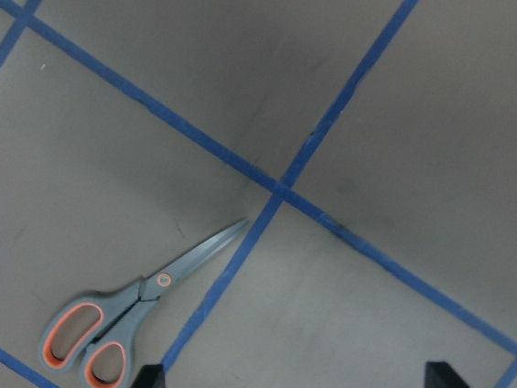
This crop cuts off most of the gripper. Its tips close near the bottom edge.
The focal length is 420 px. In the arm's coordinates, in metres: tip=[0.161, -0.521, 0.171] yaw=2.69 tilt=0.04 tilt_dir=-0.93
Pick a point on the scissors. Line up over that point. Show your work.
Scissors: pixel (121, 311)
Spot straight below the gripper: (281, 272)
Offset right in the picture ≈ -0.128 m
Offset up in the picture ≈ -0.028 m
Picture right, in the arm's axes = (cos(yaw), sin(yaw)) = (cos(2.69), sin(2.69)) = (-0.900, 0.436)
Picture up, in the arm's axes = (-sin(yaw), cos(yaw)) = (-0.436, -0.900)
Move = offset right × picture right + offset up × picture up = -0.128 × (-0.900, 0.436) + (-0.028) × (-0.436, -0.900) = (0.127, -0.031) m
New position = tip + move = (0.161, -0.521) + (0.127, -0.031) = (0.288, -0.552) m
Length of the move = √(0.127² + (-0.031)²) = 0.131 m
Lined up before moving (within 0.02 m)? 0.131 ≥ 0.02, so no
